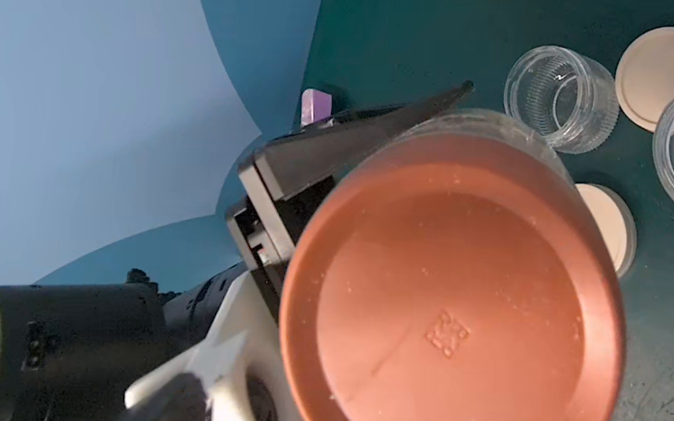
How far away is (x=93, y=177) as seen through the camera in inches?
29.89

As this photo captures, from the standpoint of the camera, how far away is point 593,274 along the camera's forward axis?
0.346 feet

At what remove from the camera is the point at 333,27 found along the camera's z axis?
0.74m

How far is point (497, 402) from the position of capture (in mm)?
120

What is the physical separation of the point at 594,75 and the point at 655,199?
0.11m

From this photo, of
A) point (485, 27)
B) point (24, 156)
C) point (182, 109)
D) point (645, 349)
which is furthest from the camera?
point (182, 109)

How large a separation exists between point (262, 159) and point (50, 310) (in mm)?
97

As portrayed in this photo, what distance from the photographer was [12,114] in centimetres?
68.6

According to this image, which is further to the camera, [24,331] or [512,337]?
[24,331]

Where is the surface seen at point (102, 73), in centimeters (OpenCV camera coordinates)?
(-28.6, -16.6, 71.4)

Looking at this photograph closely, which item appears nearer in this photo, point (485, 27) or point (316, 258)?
point (316, 258)

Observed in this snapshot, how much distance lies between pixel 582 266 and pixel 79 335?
0.20m

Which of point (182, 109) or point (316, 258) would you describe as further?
point (182, 109)

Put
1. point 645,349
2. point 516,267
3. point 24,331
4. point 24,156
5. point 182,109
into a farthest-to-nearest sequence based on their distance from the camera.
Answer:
point 182,109 → point 24,156 → point 645,349 → point 24,331 → point 516,267

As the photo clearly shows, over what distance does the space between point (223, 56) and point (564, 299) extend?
73.8 centimetres

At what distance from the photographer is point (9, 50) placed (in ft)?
2.16

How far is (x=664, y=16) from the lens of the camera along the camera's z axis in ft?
1.25

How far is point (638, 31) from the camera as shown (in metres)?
0.40

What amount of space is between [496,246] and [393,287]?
0.02 meters

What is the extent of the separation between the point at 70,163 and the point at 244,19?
27.8 cm

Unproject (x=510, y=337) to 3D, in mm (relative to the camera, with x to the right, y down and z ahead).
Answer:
(38, 25, 115)

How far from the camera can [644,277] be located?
1.322 ft

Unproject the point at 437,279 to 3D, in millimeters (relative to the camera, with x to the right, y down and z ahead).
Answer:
(22, 13, 117)
